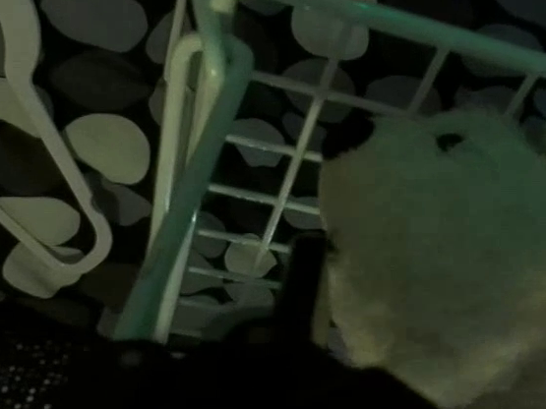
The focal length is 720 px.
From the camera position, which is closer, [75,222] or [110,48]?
[110,48]

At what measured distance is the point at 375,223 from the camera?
187mm

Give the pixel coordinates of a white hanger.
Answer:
(26,59)

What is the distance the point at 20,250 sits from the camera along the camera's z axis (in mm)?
581

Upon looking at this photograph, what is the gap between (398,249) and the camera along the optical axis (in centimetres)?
18.4

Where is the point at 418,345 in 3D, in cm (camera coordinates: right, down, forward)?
(3.7, 3.6, 18.0)

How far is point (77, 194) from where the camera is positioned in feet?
1.730

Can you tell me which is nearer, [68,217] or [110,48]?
[110,48]

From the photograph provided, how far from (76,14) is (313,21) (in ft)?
0.425

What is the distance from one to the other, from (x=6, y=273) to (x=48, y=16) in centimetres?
26.1

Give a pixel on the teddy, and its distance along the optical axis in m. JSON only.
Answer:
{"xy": [473, 248], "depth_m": 0.179}

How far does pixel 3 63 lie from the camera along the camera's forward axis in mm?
441

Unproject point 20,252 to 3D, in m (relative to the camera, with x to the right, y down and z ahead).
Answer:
(-0.188, 0.035, 0.583)

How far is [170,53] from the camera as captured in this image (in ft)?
1.400

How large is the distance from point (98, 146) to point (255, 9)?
15.5 centimetres

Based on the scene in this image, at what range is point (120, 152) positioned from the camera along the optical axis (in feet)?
1.619

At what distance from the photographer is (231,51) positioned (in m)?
0.190

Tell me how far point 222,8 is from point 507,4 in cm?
19.9
